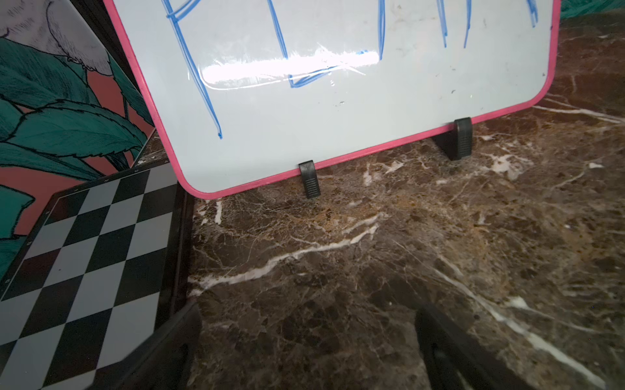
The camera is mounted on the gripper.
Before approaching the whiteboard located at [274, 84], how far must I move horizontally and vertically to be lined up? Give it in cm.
2.6 left / 7.9 up
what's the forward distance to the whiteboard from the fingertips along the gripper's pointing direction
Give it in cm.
13.2
